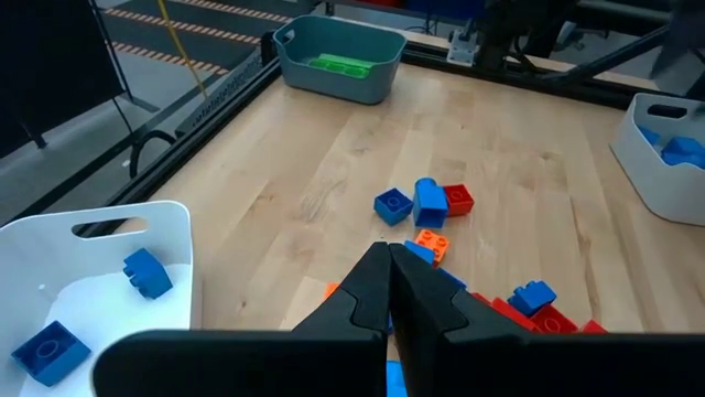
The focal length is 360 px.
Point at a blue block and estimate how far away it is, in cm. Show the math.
Pixel: (52, 353)
Endpoints: (36, 335), (67, 374)
Span in the image = sqrt((67 - 36)^2 + (374 - 335)^2) = 50 px
Actual span: about 3.9 cm
Distance = focal length * actual span / span in the image = 360 * 3.9 / 50 = 28.1 cm
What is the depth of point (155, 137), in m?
1.44
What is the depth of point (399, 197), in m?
0.40
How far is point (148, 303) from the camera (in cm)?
31.4
